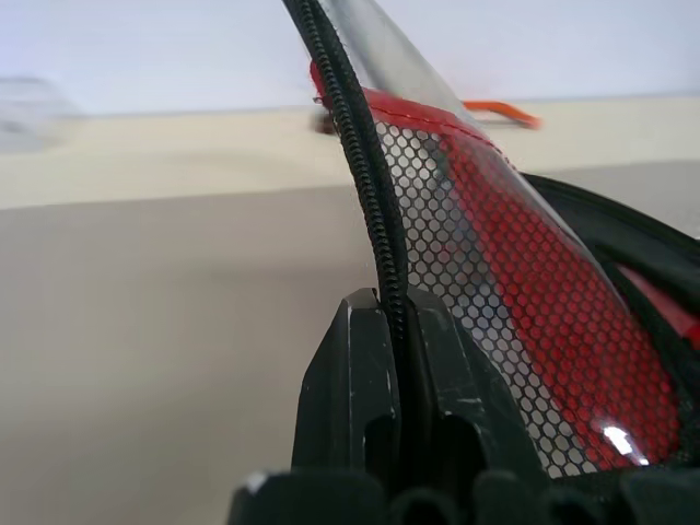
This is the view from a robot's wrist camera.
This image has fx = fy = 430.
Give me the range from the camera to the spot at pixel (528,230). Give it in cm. About 13.5 cm.
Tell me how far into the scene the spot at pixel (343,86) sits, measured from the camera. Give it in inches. About 3.2 in.
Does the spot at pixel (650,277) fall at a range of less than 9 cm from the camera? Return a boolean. False
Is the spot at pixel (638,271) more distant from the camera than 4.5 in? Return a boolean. True
